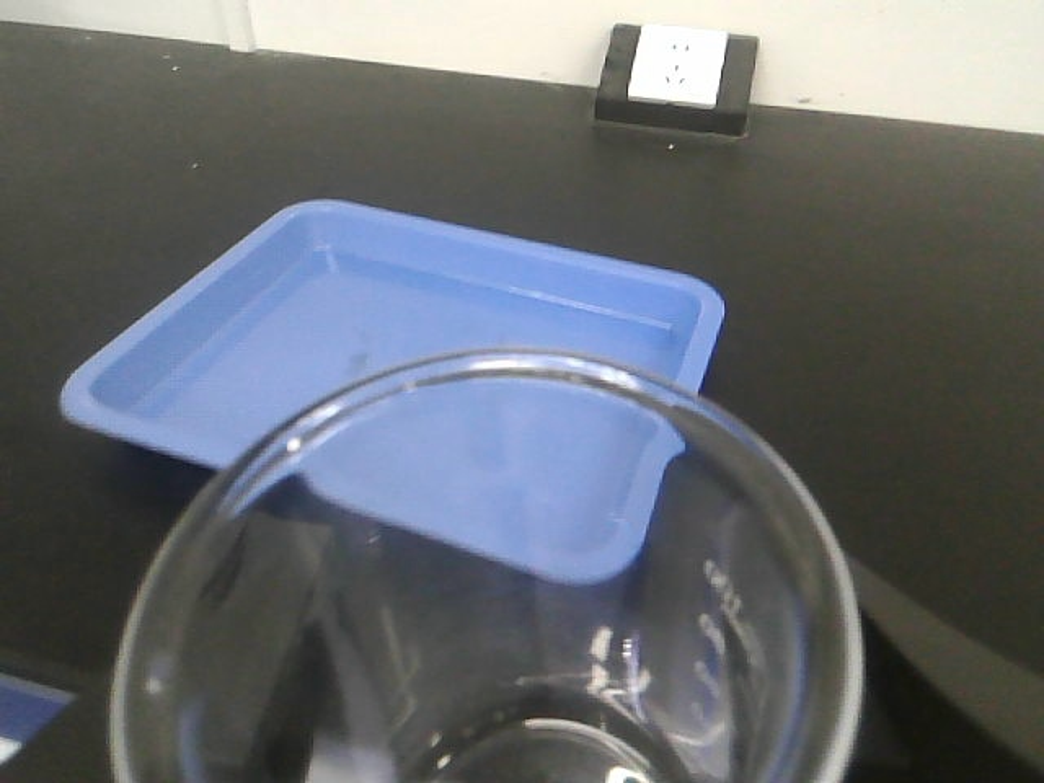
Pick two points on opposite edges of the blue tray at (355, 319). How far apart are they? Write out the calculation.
Real span ~ 35.7 cm
Edges: (84, 363), (660, 270)
Span in pixels = sqrt((660 - 84)**2 + (363 - 270)**2) = 583 px
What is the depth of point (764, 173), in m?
0.734
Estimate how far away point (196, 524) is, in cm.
9.7
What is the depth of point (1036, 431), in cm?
47.7
